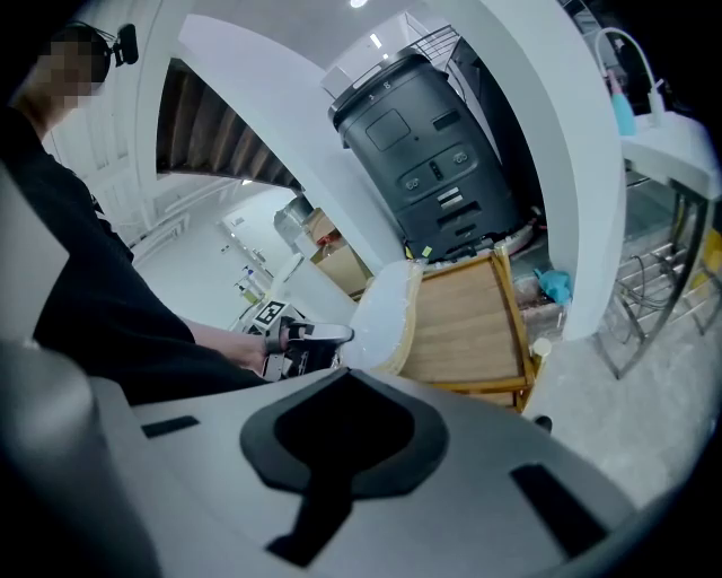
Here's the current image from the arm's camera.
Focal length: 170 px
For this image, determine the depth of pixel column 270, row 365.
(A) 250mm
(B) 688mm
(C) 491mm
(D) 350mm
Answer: (A) 250mm
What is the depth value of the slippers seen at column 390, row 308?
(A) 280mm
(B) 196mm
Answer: (A) 280mm
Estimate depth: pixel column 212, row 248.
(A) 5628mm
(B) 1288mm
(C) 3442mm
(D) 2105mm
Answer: (D) 2105mm
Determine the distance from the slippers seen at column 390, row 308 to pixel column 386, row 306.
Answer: 11mm
